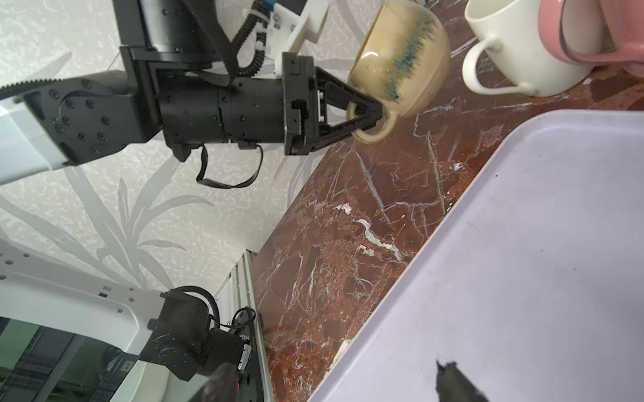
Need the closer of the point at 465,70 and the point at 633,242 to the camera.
The point at 633,242.
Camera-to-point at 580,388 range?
14.2 centimetres.
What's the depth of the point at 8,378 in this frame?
170.4 centimetres.
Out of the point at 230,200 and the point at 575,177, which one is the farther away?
The point at 230,200.
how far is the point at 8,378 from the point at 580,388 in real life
272.5 centimetres.
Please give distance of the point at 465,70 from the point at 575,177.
11.6 centimetres.
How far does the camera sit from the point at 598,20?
20.8 centimetres.
